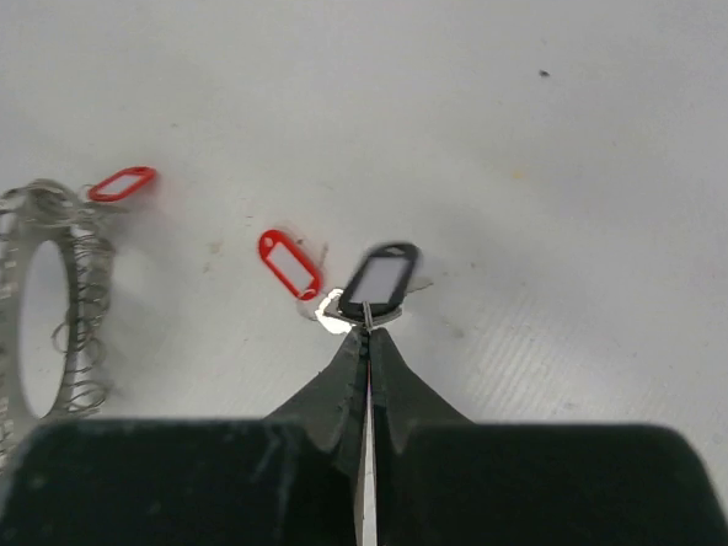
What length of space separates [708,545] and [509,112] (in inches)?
10.53

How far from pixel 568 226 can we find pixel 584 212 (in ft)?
0.038

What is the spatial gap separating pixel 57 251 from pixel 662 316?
0.362 m

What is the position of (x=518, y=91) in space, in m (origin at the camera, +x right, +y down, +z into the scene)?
(0.086, -0.101, 0.266)

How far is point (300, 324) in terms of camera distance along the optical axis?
0.921 ft

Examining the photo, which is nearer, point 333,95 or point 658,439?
point 658,439

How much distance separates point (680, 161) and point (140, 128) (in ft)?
1.037

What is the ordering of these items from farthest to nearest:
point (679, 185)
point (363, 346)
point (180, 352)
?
point (180, 352) → point (679, 185) → point (363, 346)

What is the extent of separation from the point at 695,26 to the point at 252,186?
26.0cm

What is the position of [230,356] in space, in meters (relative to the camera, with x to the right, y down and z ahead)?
(-0.080, 0.050, 0.287)

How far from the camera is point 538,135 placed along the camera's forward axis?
263 mm

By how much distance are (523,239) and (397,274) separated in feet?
0.398

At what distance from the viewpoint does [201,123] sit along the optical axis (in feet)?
0.977

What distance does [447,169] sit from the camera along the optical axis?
27.1cm

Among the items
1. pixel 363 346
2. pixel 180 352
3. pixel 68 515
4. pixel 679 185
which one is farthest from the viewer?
pixel 180 352

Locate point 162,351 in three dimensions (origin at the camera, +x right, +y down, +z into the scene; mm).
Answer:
(-123, 48, 295)

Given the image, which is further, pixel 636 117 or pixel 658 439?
pixel 636 117

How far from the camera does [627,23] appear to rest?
0.258 metres

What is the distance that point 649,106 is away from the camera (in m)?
0.254

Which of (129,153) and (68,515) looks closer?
(68,515)

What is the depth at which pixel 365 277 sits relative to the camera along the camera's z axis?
6.63 inches

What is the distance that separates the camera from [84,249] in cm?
30.4

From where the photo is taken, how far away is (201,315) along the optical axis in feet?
0.956
